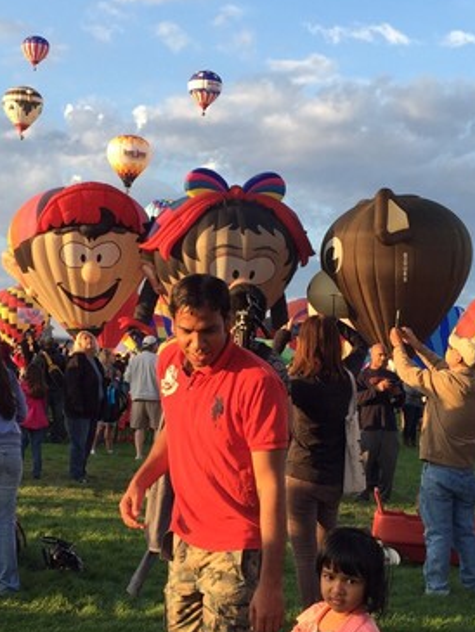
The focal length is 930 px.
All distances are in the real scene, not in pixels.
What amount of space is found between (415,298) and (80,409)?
20.5ft

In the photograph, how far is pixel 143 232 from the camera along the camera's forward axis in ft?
64.7

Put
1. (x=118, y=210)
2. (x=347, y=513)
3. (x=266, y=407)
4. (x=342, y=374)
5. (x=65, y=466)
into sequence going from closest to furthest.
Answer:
(x=266, y=407) → (x=342, y=374) → (x=347, y=513) → (x=65, y=466) → (x=118, y=210)

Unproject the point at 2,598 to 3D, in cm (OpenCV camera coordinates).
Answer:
(-184, 222, 701)

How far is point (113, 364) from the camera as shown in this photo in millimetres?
26053

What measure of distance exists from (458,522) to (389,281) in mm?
8333

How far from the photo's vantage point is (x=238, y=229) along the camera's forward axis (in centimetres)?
1314

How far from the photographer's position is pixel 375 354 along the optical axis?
1318cm

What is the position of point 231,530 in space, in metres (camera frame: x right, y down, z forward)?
(-0.02, 0.87, 3.73)

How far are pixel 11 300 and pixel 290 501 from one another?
27.7 metres

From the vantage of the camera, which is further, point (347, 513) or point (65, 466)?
point (65, 466)

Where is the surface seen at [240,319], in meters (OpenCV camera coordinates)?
(0.01, 0.02, 5.35)

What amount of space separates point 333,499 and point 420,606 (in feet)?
5.96

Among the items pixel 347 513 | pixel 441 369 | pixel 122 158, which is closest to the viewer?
pixel 441 369

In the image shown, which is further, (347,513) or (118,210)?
(118,210)

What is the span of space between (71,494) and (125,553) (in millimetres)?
3546

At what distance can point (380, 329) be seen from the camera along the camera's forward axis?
17.1 m

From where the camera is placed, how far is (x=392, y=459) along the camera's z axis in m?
13.0

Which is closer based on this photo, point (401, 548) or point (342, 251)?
point (401, 548)

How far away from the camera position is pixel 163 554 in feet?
18.6

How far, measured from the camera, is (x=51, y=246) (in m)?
19.7

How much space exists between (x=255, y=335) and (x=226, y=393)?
1803 mm

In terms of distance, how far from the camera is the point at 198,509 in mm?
3809
